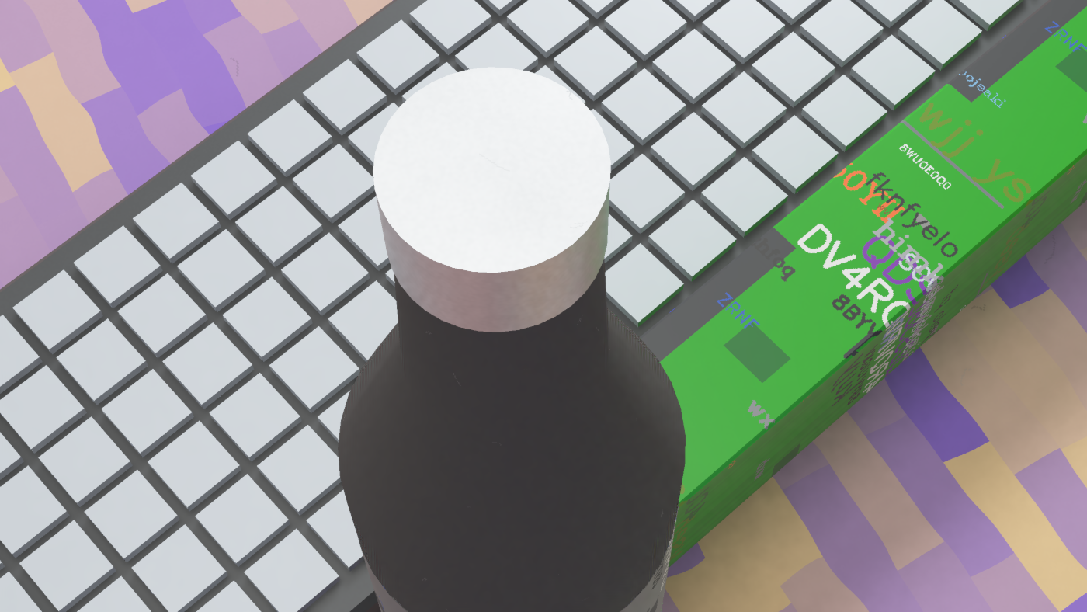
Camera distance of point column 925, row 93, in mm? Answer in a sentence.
Point column 925, row 93 lies at roughly 487 mm from the camera.

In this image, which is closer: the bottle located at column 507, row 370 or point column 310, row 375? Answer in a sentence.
Looking at the bottle located at column 507, row 370 and point column 310, row 375, what sits nearer the lens is the bottle located at column 507, row 370.

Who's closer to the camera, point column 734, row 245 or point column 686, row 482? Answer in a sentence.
Comparing point column 734, row 245 and point column 686, row 482, the smaller distance from the camera belongs to point column 686, row 482.

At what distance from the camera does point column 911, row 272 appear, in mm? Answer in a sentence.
The depth at point column 911, row 272 is 429 mm.

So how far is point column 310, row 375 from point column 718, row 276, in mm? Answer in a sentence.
Point column 310, row 375 and point column 718, row 276 sit about 105 mm from each other.

